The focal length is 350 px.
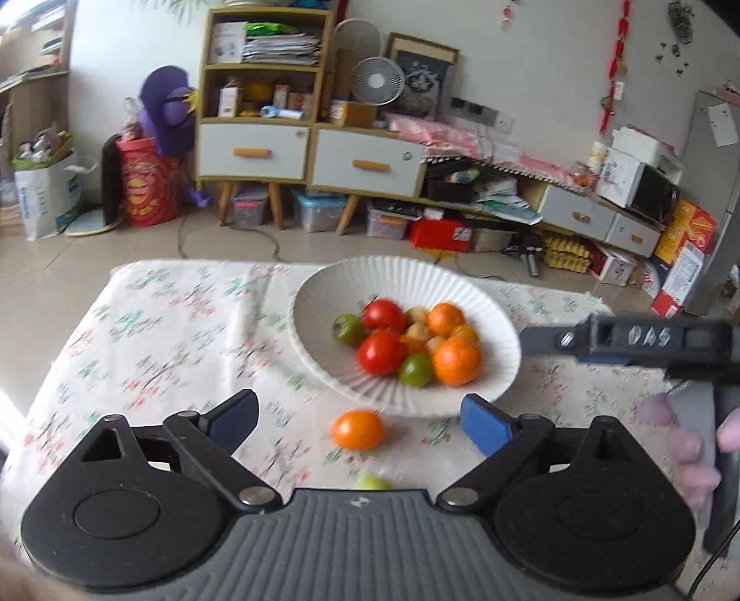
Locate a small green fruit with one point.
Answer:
[374, 483]

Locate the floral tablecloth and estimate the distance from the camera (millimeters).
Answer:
(175, 333), 300 millimeters

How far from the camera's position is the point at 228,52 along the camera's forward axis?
2.608ft

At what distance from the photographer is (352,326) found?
0.943ft

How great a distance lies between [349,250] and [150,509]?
46.14 inches

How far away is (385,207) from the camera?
1.219 meters

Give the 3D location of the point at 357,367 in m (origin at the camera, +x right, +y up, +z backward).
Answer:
(-0.002, -0.041, -0.280)

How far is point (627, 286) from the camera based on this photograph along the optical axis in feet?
5.021

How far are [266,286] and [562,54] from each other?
66.22 inches

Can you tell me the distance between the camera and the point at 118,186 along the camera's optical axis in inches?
39.55

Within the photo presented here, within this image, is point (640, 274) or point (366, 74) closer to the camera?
point (366, 74)

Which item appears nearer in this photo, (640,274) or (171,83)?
(171,83)

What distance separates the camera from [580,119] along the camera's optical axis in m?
1.215

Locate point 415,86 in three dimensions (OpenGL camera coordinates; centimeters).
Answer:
(22.1, 90.7, -112.5)

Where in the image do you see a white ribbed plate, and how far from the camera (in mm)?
(490, 315), 339 mm

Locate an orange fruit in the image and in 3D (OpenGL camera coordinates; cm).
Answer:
[356,430], at (-0.2, -7.9, -23.1)

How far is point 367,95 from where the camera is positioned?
1031mm

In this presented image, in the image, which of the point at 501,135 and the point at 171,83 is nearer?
the point at 171,83

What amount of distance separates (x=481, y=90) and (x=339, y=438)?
149.3 centimetres

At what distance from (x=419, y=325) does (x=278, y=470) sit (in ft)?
0.601

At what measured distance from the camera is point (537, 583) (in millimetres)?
36
